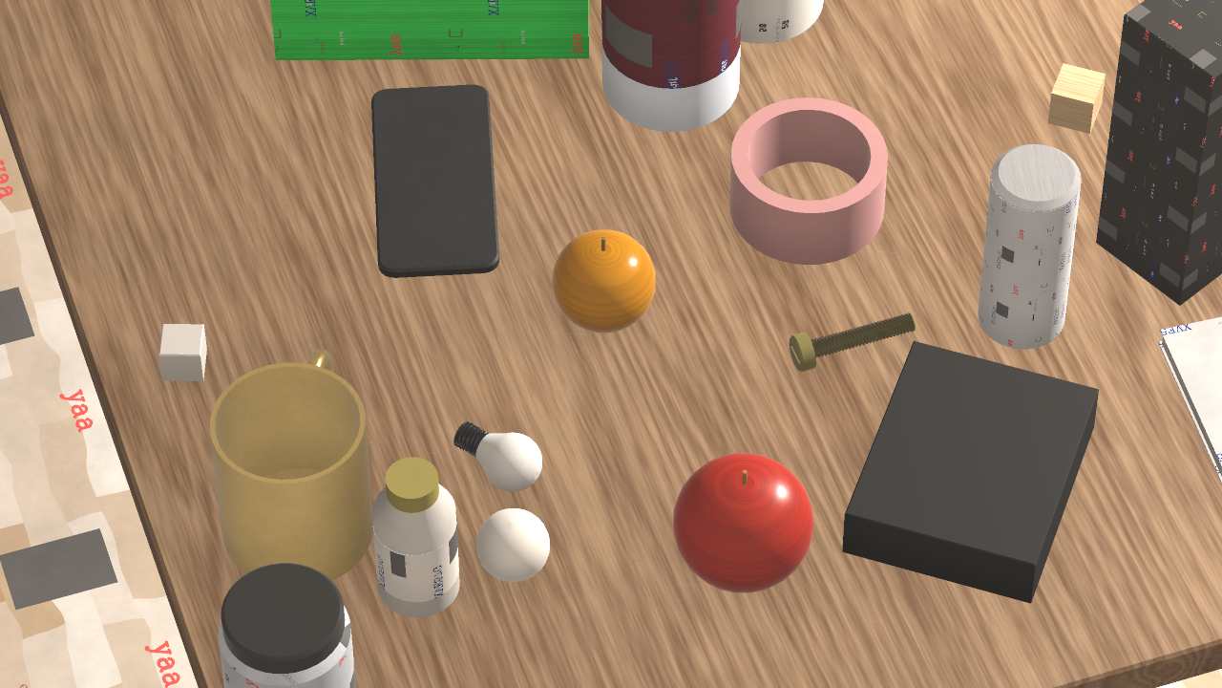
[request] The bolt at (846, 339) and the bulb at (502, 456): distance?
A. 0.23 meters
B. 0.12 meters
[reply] A
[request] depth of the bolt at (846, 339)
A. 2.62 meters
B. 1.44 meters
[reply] A
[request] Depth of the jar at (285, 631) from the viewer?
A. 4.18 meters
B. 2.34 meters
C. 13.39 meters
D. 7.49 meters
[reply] B
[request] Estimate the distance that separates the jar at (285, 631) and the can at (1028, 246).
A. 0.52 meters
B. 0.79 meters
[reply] A
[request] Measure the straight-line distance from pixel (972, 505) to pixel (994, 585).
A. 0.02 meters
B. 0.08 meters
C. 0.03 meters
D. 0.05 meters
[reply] D
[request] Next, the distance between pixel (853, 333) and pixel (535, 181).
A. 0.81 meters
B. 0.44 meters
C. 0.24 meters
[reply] C
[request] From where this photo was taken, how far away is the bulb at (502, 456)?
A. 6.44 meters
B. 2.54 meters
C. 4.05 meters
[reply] B
